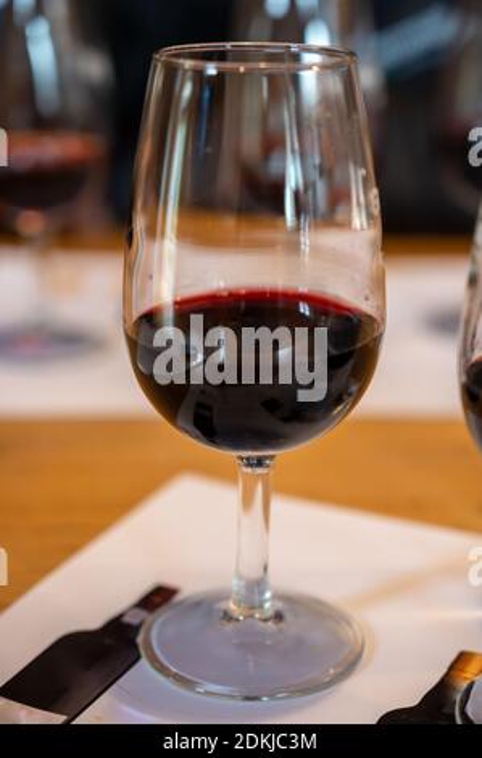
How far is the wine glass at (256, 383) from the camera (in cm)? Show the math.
Endpoints: (252, 45), (252, 701)
True size: about 16.0 cm
Apparent size = 701 - 45 = 656 px
Focal length: about 1740 px
Depth = focal length * true size / apparent size = 1740 * 16.0 / 656 = 42.4 cm
